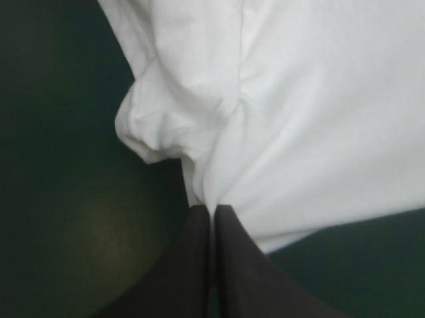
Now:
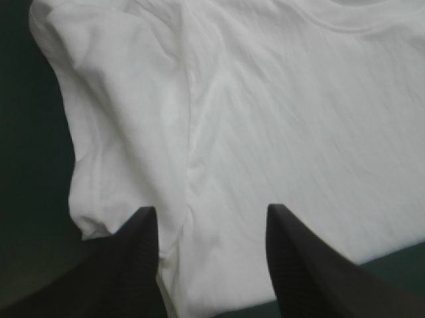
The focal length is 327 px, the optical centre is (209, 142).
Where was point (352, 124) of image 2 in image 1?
out of view
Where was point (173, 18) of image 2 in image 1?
out of view
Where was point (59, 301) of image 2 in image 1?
on the gripper
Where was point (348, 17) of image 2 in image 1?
out of view
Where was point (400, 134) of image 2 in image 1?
out of view
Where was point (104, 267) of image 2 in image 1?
on the gripper
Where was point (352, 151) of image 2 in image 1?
out of view
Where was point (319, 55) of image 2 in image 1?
out of view
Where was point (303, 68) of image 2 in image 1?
out of view
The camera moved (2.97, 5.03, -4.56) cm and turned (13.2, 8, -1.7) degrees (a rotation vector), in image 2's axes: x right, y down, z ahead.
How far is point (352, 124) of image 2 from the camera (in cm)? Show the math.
In image 1: out of view, so can't triangulate
Depth ≈ 26.4 cm
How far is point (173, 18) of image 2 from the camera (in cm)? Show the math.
In image 1: out of view, so can't triangulate
Depth ≈ 26.0 cm
